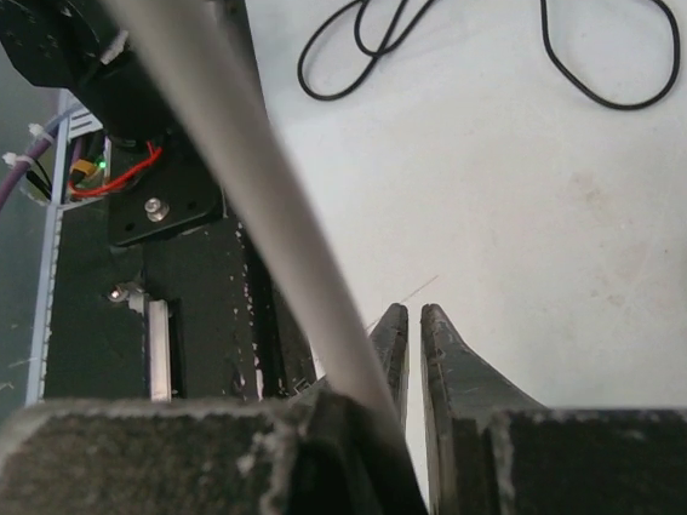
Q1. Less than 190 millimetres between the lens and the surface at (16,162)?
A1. No

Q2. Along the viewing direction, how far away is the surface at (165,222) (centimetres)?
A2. It's 33.1 centimetres away.

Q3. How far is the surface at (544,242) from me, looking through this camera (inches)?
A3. Roughly 10.3 inches from the viewpoint.

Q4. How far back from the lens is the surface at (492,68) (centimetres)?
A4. Approximately 32.8 centimetres.

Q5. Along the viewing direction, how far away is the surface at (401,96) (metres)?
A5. Somewhere near 0.339 metres.

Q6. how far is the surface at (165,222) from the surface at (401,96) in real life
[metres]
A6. Around 0.167 metres.

